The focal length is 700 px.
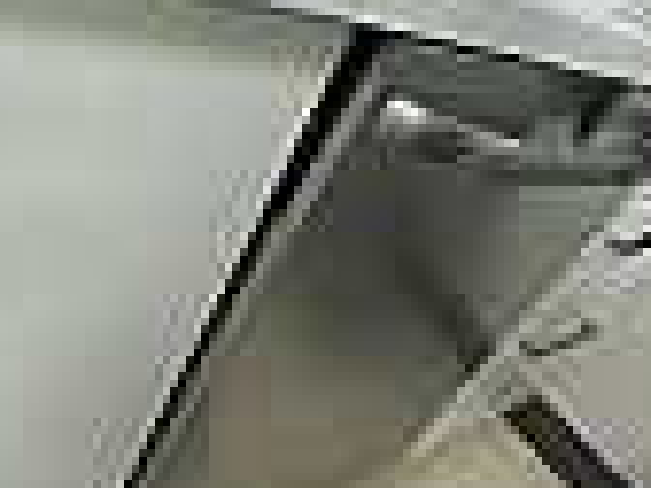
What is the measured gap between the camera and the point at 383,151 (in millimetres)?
489

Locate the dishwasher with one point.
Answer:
(368, 305)

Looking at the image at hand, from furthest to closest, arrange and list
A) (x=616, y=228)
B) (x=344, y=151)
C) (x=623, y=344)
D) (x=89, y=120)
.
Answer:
(x=623, y=344) > (x=616, y=228) > (x=344, y=151) > (x=89, y=120)

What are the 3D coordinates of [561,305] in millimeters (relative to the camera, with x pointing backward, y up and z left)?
(-1137, -98, -375)

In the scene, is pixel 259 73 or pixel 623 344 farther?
pixel 623 344

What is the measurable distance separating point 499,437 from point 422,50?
4.241 ft

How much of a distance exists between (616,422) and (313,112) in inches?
48.86

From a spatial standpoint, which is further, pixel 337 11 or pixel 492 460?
pixel 492 460

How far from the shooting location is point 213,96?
0.387 m

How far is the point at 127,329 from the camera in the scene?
19.28 inches

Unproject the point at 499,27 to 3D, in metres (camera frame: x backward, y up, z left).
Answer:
(-0.449, 0.139, -0.111)

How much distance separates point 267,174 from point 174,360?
186mm

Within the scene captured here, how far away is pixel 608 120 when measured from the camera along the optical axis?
673 mm

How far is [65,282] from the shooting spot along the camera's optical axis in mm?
424

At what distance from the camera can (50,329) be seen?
0.446 meters

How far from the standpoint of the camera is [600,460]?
1477 millimetres

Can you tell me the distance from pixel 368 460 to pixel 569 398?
24.38 inches

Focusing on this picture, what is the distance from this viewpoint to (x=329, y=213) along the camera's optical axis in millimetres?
505
